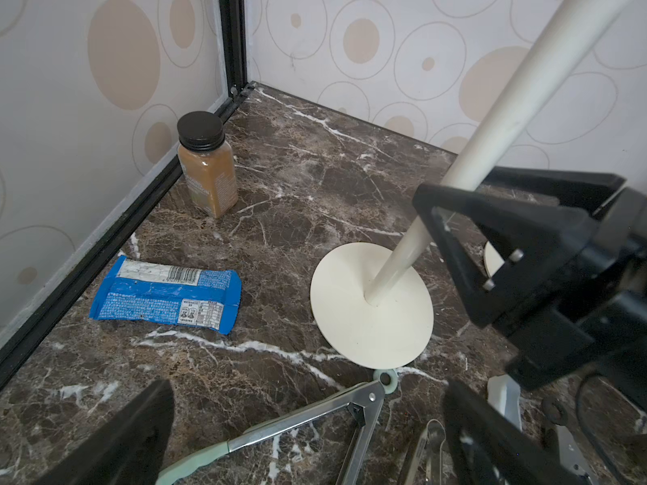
How far must the fingertips go to be at the blue wrapper (inches)? Reply in plain English.
=> Approximately 8.8in.
Where is the small brown jar relative to my fingertips, in my own frame (inches)? Reply in plain English.
=> It's 3.9in left, 1.8in up and 8.1in forward.
